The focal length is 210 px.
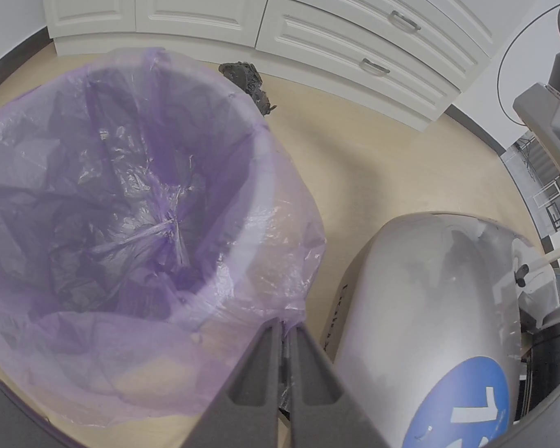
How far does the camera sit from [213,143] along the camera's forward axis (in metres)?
0.143

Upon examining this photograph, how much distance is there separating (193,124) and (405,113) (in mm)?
901

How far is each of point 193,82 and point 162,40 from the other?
68.2 cm

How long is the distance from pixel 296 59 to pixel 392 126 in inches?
17.52

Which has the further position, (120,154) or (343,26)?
(343,26)

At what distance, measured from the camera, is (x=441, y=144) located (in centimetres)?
82.3

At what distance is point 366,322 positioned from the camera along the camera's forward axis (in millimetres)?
115

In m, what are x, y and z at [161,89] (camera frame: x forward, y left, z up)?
(0.130, 0.091, 0.102)

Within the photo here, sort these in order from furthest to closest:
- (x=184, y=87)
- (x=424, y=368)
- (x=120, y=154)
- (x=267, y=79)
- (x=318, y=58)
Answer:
(x=267, y=79) > (x=318, y=58) > (x=120, y=154) > (x=184, y=87) > (x=424, y=368)

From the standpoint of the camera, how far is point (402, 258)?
0.446 ft

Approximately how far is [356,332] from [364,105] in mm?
846

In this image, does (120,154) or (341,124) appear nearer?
(120,154)

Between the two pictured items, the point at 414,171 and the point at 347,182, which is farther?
the point at 414,171

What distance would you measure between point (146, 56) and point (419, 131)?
1.043 metres

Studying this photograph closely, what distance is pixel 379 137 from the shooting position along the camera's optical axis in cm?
64.5

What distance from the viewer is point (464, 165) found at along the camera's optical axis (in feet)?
2.718

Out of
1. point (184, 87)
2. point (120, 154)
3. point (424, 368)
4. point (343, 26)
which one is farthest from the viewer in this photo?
point (343, 26)

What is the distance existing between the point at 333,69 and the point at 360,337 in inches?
29.90

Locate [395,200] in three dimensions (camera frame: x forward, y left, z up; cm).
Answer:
(52.3, -31.2, 6.2)

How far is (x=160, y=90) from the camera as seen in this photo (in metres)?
0.131

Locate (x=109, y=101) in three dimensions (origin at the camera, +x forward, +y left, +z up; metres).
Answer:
(0.128, 0.142, 0.100)

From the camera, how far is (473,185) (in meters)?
0.769

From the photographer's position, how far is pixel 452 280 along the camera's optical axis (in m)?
0.121
